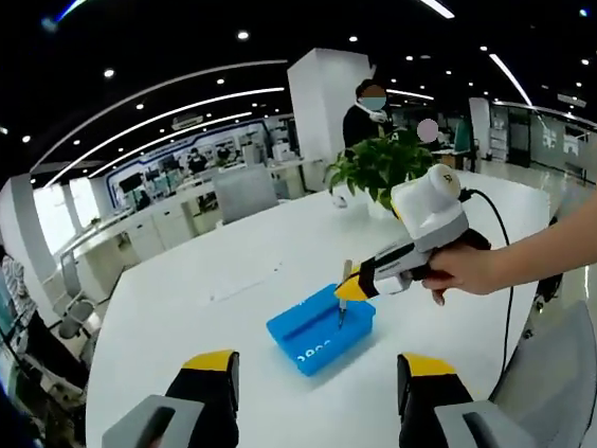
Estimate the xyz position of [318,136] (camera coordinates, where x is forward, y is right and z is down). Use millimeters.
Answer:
(2773, 237, -1156)

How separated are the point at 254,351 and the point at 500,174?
5795mm

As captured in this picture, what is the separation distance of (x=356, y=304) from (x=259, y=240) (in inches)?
19.98

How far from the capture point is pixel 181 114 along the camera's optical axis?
3734 mm

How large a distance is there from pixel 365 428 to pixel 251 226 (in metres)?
0.88

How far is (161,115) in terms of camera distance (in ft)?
10.17

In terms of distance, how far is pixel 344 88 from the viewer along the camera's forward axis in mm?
2464

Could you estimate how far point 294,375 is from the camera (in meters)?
0.31

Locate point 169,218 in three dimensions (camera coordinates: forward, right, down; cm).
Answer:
(211.5, -137.7, -8.3)

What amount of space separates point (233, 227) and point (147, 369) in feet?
2.49

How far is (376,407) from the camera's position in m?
0.23

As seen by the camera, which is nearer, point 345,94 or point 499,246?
point 499,246

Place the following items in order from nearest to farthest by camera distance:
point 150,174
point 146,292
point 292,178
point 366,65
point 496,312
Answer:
point 496,312 < point 146,292 < point 366,65 < point 292,178 < point 150,174

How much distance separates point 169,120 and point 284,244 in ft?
14.74

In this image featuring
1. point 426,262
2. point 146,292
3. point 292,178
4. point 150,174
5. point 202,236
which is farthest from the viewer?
point 150,174

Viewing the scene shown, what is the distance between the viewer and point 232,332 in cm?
43.2

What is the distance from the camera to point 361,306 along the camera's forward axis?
0.38 m

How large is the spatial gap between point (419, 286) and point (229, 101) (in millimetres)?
4750

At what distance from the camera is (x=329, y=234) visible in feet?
2.49

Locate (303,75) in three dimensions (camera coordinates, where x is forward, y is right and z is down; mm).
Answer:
(2551, 15, -2009)

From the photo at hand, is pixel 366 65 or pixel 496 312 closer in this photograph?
pixel 496 312

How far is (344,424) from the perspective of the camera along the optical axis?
214 millimetres

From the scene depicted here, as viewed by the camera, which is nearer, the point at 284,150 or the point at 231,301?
the point at 231,301
